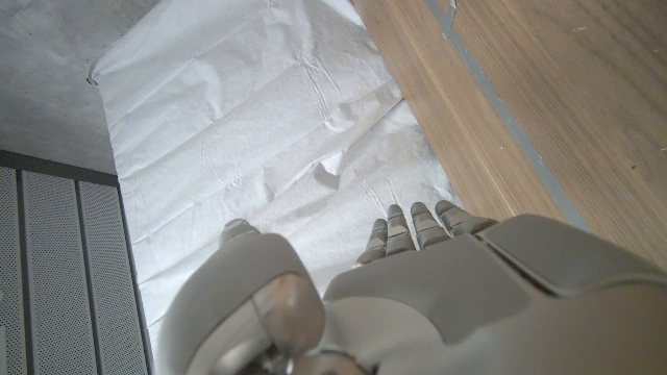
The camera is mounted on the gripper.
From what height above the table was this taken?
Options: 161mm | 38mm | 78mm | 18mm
161mm
